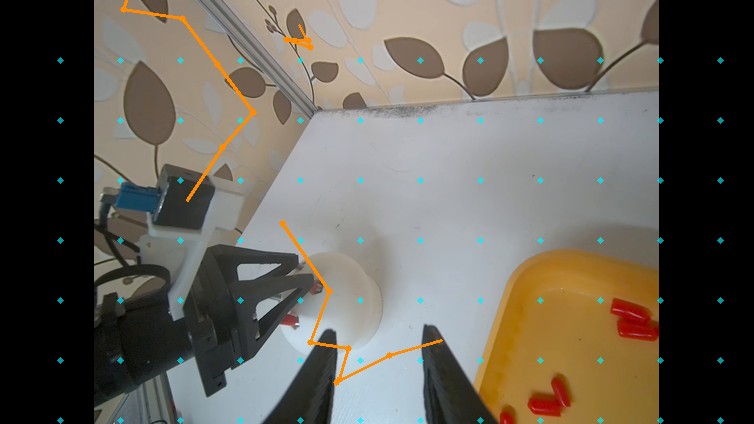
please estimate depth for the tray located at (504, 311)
22.0 centimetres.
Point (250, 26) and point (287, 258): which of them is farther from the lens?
Point (250, 26).
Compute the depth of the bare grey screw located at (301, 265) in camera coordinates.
28.9 centimetres.
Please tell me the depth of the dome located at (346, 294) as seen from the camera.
27.7 centimetres.
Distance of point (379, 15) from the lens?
38.6 centimetres.
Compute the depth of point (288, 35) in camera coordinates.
52.2 centimetres.
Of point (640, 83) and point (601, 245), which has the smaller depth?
Point (601, 245).
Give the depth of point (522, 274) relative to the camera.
22.4 centimetres.
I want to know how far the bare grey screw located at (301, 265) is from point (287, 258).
1.8 centimetres.
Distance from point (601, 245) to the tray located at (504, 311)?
12.7 centimetres.
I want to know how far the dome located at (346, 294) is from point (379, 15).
40.8 centimetres.
